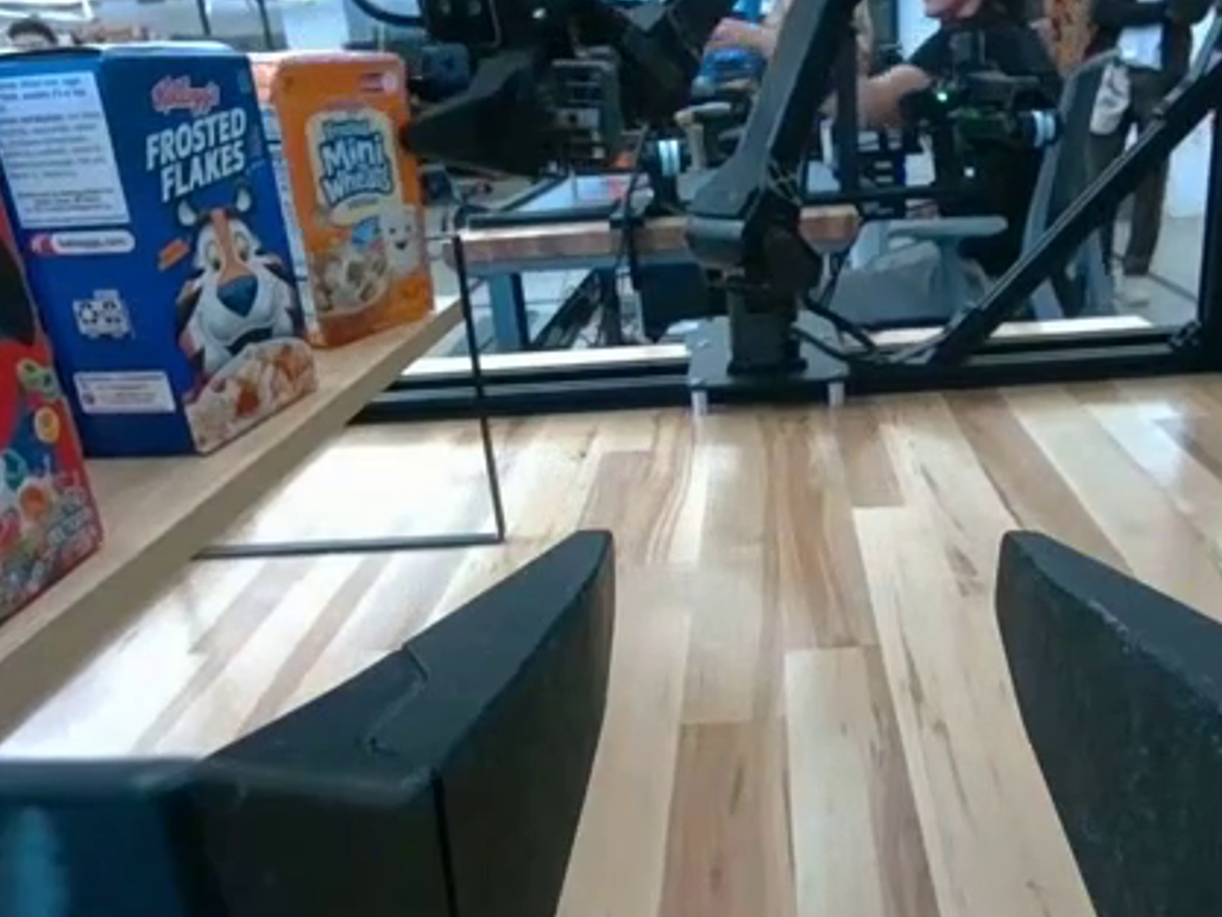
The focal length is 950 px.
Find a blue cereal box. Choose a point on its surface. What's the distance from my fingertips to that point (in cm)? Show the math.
Where the fingertips would meet: at (820, 577), depth ≈ 11.0 cm
Blue cereal box: at (124, 127), depth ≈ 26.7 cm
Ahead = object depth - fingertip depth = 26.7 - 11.0 = 15.7 cm
Right of the fingertips ≈ -18.3 cm
Down from the fingertips ≈ -10.0 cm
Distance = sqrt(ahead^2 + right^2 + down^2) = sqrt(15.7^2 + (-18.3)^2 + (-10.0)^2) = 26.1 cm
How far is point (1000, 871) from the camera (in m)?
0.307
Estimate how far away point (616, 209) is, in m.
1.916
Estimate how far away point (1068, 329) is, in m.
0.836
